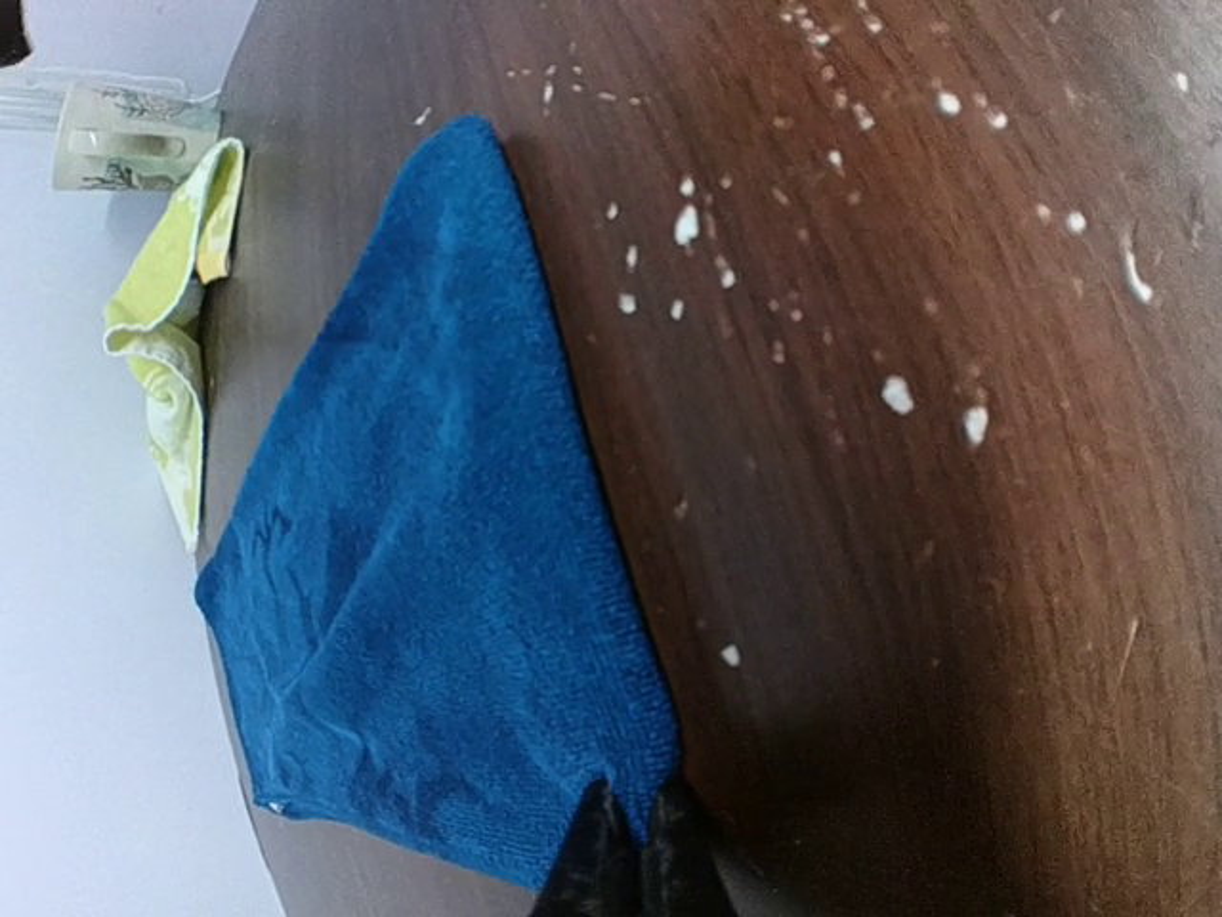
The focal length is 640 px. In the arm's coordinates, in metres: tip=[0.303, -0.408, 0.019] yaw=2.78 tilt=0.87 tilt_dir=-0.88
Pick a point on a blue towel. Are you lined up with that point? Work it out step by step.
Blue towel: pixel (413, 593)
Where the gripper would land if lowered vertically: (658, 798)
Gap right in the image ≈ -0.061 m
Gap up in the image ≈ 0.026 m
Image right, in the arm's axes = (cos(yaw), sin(yaw)) = (cos(2.78), sin(2.78)) = (-0.935, 0.354)
Image up, in the arm's axes = (-sin(yaw), cos(yaw)) = (-0.354, -0.935)
Move = gap right × image right + gap up × image up = -0.061 × (-0.935, 0.354) + 0.026 × (-0.354, -0.935) = (0.048, -0.046) m
Target = tip + move = (0.303, -0.408) + (0.048, -0.046) = (0.351, -0.454) m
Length of the move = √(0.048² + (-0.046)²) = 0.066 m
Lined up (within 0.02 m)? 0.066 ≥ 0.02, so no
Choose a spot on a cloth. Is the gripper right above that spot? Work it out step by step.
Cloth: pixel (184, 256)
Where the gripper would land if lowered vertically: (658, 798)
Gap right in the image ≈ -0.367 m
Gap up in the image ≈ 0.182 m
Image right, in the arm's axes = (cos(yaw), sin(yaw)) = (cos(2.78), sin(2.78)) = (-0.935, 0.354)
Image up, in the arm's axes = (-sin(yaw), cos(yaw)) = (-0.354, -0.935)
Move = gap right × image right + gap up × image up = -0.367 × (-0.935, 0.354) + 0.182 × (-0.354, -0.935) = (0.279, -0.300) m
Target = tip + move = (0.303, -0.408) + (0.279, -0.300) = (0.582, -0.708) m
Length of the move = √(0.279² + (-0.300)²) = 0.410 m
Lined up (within 0.02 m)? 0.410 ≥ 0.02, so no
